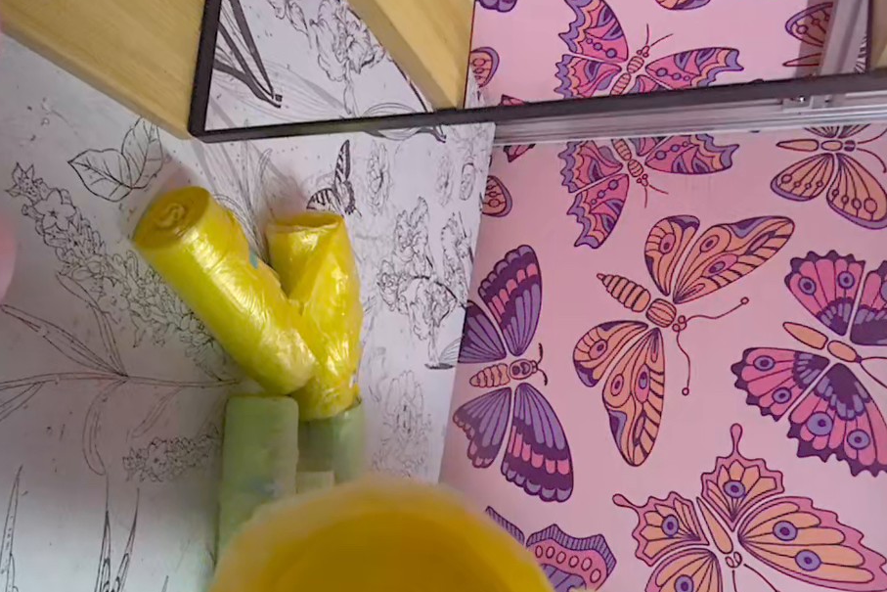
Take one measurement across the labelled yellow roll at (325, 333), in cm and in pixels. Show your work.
Actual size ≈ 14.0 cm
Edges: (304, 213), (340, 412)
Apparent size = √((340 − 304)² + (412 − 213)²) = 202 px
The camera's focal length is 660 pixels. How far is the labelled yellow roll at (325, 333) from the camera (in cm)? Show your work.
Depth = focal length × actual size ÷ apparent size = 660 × 14.0 ÷ 202 = 45.7 cm
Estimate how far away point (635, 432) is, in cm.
80.1
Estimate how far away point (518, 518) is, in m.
0.834
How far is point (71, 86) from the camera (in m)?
0.329
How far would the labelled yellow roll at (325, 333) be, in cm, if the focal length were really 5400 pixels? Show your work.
Depth = focal length × actual size ÷ apparent size = 5400 × 14.0 ÷ 202 = 374.3 cm
